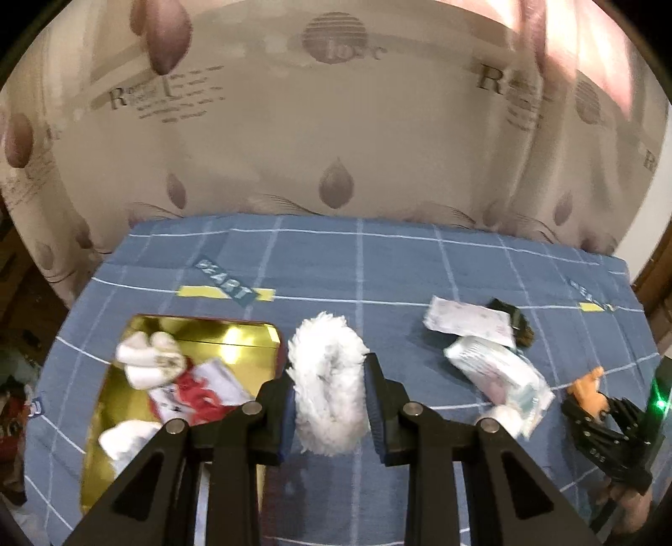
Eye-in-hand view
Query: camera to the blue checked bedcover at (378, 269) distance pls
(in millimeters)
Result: 324 mm
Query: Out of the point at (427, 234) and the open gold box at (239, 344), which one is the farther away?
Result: the point at (427, 234)
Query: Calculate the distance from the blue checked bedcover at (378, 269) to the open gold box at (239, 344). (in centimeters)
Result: 18.9 cm
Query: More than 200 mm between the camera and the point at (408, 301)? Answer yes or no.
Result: yes
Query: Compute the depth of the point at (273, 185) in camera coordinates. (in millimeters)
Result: 367 mm
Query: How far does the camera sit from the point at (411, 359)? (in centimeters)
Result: 24.1 cm
